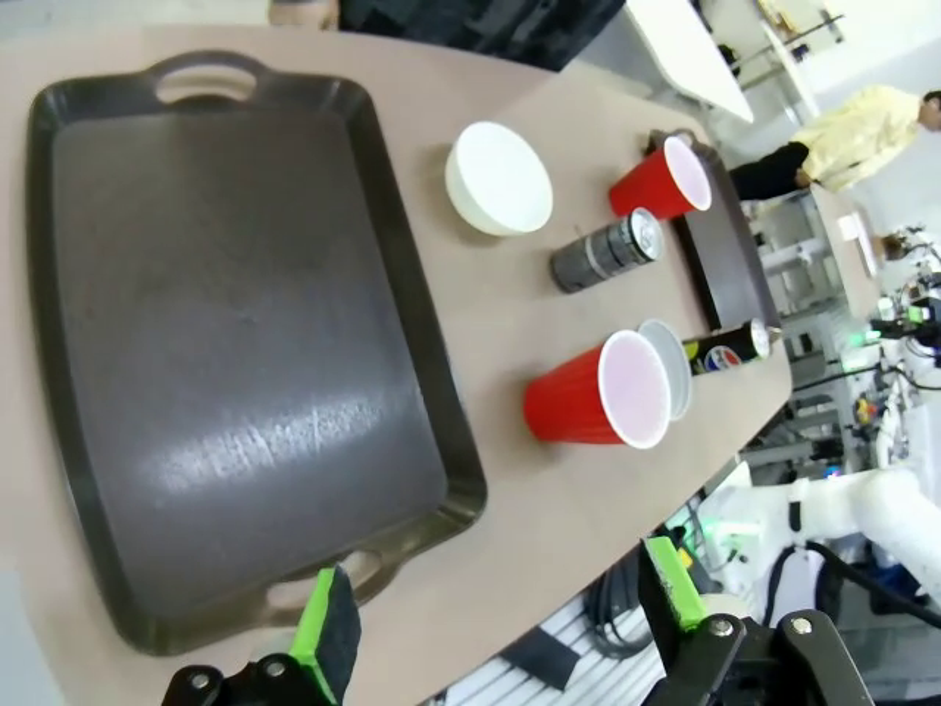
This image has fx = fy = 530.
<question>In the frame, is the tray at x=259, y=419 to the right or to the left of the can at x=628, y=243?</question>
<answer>left</answer>
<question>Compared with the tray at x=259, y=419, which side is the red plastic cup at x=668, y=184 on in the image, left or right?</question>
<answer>right</answer>
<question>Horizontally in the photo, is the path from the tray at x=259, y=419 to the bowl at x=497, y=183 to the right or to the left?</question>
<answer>right</answer>
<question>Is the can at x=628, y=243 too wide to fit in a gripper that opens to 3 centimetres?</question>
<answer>Yes.</answer>
